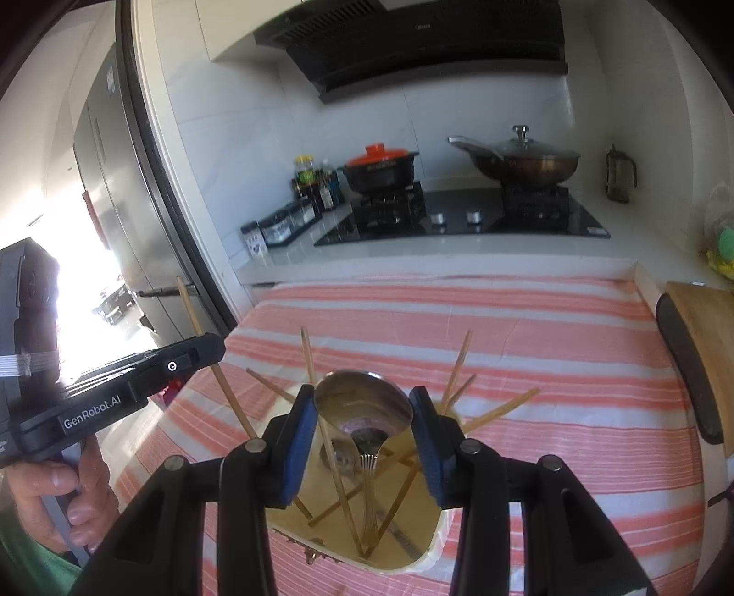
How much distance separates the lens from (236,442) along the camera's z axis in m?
0.348

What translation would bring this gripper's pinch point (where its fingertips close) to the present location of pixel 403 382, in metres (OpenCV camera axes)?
(0.054, 0.051, 0.242)

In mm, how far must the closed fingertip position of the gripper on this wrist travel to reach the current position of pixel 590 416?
294

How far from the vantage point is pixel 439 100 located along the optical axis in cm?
74.3

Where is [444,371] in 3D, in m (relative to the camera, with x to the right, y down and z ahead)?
(0.111, 0.073, 0.365)

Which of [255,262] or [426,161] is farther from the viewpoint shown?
[426,161]

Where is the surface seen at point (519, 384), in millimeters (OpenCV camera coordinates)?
(197, 84, 309)

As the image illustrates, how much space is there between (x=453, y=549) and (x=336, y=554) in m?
0.139

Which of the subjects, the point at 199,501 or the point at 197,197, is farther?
the point at 197,197

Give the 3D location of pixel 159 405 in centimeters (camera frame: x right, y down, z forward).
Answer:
(-136.3, 59.6, 147.0)

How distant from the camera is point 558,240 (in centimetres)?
45.9

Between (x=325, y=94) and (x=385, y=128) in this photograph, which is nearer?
(x=325, y=94)

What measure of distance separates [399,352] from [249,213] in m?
0.698

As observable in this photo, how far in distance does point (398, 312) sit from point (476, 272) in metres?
0.178

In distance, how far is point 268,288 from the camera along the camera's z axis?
0.795 meters

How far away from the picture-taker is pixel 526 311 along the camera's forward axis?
0.408 m

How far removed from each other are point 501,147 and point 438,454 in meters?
0.716

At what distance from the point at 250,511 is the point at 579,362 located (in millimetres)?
404

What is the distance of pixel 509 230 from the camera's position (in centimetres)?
53.8

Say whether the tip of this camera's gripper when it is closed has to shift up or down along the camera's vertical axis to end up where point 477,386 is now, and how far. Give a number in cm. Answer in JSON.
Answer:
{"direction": "down", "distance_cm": 5.1}

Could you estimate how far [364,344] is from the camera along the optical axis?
1.482 feet

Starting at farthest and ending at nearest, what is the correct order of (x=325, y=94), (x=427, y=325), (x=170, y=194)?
(x=325, y=94), (x=170, y=194), (x=427, y=325)

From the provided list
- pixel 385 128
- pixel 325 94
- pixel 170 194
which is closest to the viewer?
pixel 170 194

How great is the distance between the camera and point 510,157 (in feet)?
1.588

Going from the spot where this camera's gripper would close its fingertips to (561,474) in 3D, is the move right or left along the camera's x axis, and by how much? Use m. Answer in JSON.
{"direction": "right", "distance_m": 0.060}

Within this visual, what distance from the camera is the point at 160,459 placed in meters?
0.340

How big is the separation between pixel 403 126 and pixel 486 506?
3.622ft
